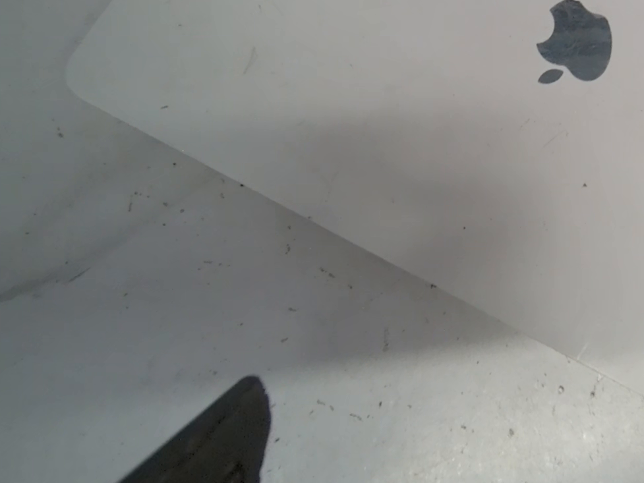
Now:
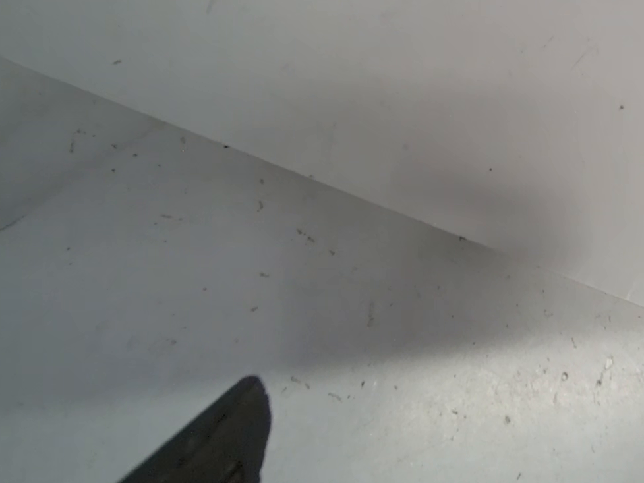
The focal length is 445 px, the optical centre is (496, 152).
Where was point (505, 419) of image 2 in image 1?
[509, 431]
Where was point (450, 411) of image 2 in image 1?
[459, 426]
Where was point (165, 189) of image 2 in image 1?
[207, 238]
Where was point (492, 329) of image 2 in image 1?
[493, 349]
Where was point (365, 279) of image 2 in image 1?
[380, 309]
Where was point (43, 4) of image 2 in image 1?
[108, 89]
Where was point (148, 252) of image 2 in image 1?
[193, 293]
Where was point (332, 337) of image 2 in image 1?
[352, 362]
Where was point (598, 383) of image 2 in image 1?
[592, 395]
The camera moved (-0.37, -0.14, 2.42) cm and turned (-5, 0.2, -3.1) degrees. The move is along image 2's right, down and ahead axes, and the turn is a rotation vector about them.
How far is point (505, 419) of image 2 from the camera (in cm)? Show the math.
In image 1: (509, 431)
Lens distortion: small, but non-square pixels can throw off triangulation
Depth by eye ≈ 15.1 cm
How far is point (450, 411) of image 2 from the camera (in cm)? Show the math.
In image 1: (459, 426)
Lens distortion: small, but non-square pixels can throw off triangulation
Depth by eye ≈ 14.8 cm
